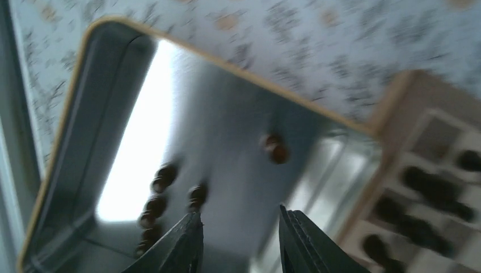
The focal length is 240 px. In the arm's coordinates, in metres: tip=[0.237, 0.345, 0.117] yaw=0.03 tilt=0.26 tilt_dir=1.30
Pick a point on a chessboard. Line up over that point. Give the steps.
Chessboard: at (421, 220)
Where the gripper would land: (237, 156)
Offset right in the picture ~ 0.142 m
Offset up in the picture ~ -0.049 m
Picture right, in the arm's axes = (cos(yaw), sin(yaw)) = (cos(0.03), sin(0.03)) = (1.000, 0.030)
Picture up, in the arm's axes = (-sin(yaw), cos(yaw)) = (-0.030, 1.000)
Move = offset right * picture right + offset up * picture up = 0.142 * (1.000, 0.030) + (-0.049) * (-0.030, 1.000) = (0.143, -0.045) m
Target = tip + move = (0.237, 0.345) + (0.143, -0.045) = (0.380, 0.300) m
Length of the move = sqrt(0.143**2 + (-0.045)**2) = 0.150 m
Lined up already (within 0.02 m)? 0.150 >= 0.02, so no
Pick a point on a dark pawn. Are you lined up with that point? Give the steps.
Dark pawn: at (468, 161)
Where the gripper would land: (237, 156)
Offset right in the picture ~ 0.167 m
Offset up in the picture ~ -0.002 m
Picture right, in the arm's axes = (cos(yaw), sin(yaw)) = (cos(0.03), sin(0.03)) = (1.000, 0.030)
Picture up, in the arm's axes = (-sin(yaw), cos(yaw)) = (-0.030, 1.000)
Move = offset right * picture right + offset up * picture up = 0.167 * (1.000, 0.030) + (-0.002) * (-0.030, 1.000) = (0.167, 0.003) m
Target = tip + move = (0.237, 0.345) + (0.167, 0.003) = (0.404, 0.348) m
Length of the move = sqrt(0.167**2 + 0.003**2) = 0.167 m
Lined up (within 0.02 m)? 0.167 >= 0.02, so no
